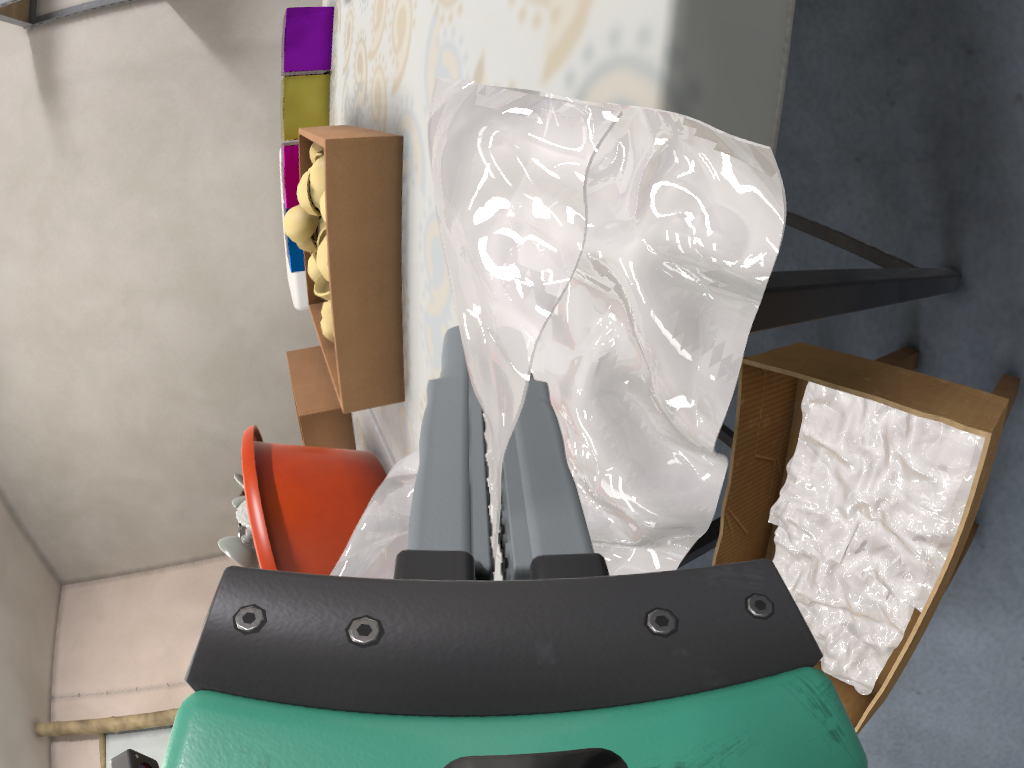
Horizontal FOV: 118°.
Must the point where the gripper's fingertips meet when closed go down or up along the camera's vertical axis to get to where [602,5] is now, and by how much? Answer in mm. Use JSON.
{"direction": "up", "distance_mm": 94}

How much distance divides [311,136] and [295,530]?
342 millimetres

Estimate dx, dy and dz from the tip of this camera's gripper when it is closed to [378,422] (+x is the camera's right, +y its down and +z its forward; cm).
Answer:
(-13.2, 5.3, 34.7)

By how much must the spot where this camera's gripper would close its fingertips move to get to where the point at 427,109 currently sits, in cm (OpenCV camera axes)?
(-3.6, -13.6, 6.9)

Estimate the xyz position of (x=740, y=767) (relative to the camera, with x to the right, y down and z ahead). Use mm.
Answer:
(24, 40, 37)

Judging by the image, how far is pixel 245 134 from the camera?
152.7 cm

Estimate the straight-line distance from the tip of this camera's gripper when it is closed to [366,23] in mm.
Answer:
352

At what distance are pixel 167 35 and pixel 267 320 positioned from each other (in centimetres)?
127.5

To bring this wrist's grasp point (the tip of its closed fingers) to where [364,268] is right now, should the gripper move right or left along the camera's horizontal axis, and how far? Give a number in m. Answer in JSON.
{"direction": "left", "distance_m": 0.088}

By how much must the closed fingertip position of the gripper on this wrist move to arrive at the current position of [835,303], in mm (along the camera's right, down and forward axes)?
(242, -46, 134)

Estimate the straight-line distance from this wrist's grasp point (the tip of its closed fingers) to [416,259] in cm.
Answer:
15.0

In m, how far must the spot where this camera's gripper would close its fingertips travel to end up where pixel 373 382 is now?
0.215

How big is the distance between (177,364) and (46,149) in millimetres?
1100

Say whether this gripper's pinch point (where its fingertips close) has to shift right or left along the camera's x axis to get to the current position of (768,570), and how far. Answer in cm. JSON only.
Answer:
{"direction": "right", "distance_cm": 4.8}

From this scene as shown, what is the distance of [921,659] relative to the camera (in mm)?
590

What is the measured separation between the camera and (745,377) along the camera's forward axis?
41.1 cm

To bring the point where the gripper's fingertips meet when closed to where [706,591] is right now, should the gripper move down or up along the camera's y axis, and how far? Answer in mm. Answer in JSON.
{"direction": "down", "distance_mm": 41}

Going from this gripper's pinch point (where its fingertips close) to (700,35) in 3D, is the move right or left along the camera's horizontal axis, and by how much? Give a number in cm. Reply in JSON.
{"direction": "right", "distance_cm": 5.7}

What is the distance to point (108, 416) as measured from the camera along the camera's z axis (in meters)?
1.743

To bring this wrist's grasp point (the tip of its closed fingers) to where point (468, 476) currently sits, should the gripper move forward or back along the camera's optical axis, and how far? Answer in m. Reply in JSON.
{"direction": "back", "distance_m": 0.072}
